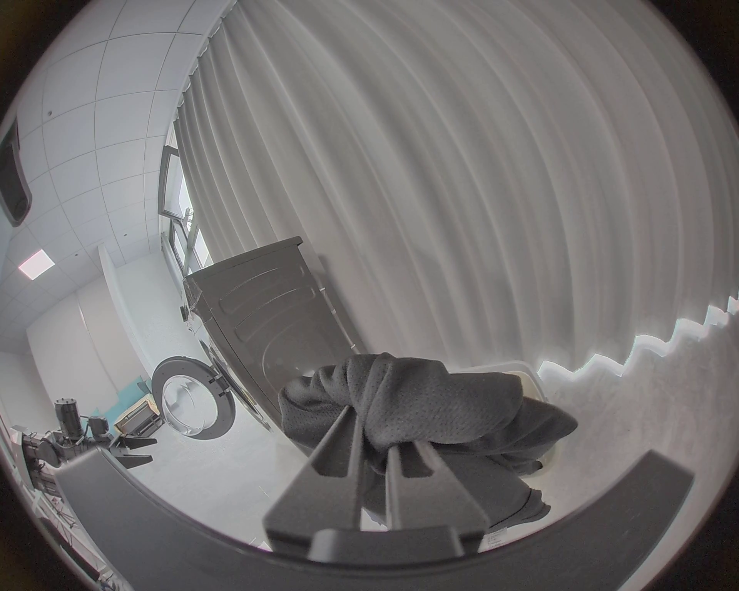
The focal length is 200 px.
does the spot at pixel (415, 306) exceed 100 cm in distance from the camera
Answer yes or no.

No.

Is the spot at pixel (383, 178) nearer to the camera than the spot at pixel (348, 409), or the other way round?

The spot at pixel (348, 409).

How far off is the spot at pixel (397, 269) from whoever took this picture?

74.2 cm.

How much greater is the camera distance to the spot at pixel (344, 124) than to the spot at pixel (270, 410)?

13.6 cm.

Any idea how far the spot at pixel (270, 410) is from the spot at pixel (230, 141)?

137.3 cm.

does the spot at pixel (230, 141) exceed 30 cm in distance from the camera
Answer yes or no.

Yes.

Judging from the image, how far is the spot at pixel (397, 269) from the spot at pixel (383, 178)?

33.6 cm.

